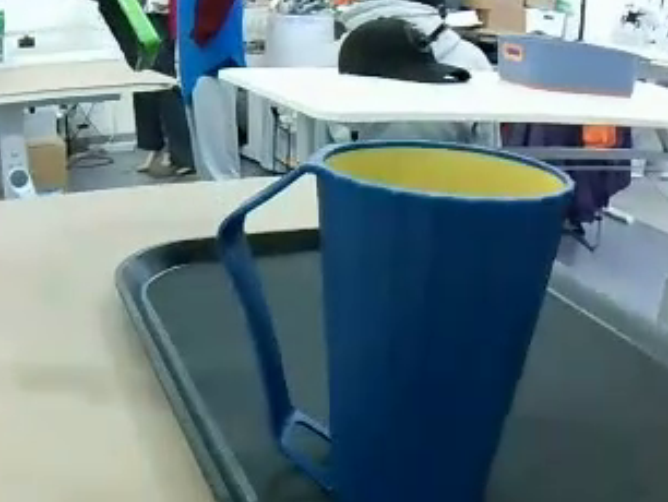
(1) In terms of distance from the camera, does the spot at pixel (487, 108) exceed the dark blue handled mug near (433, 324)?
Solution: yes
